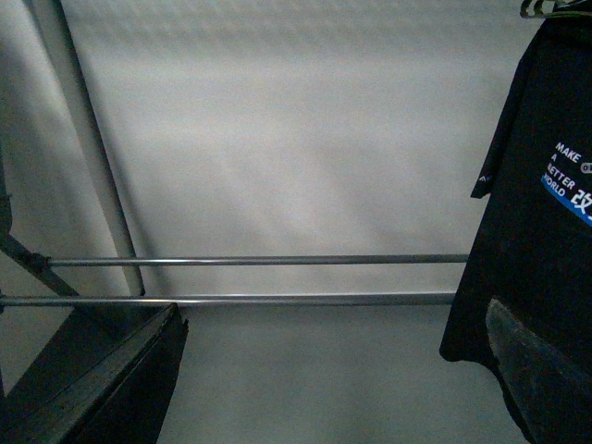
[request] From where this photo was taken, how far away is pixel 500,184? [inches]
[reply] 27.0 in.
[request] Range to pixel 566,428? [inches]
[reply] 2.9 in.
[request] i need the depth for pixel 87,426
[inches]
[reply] 2.5 in.
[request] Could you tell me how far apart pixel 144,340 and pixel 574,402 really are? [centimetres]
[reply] 8.8 cm.
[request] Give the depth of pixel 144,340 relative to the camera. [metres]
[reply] 0.081 m.
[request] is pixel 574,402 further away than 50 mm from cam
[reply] Yes.
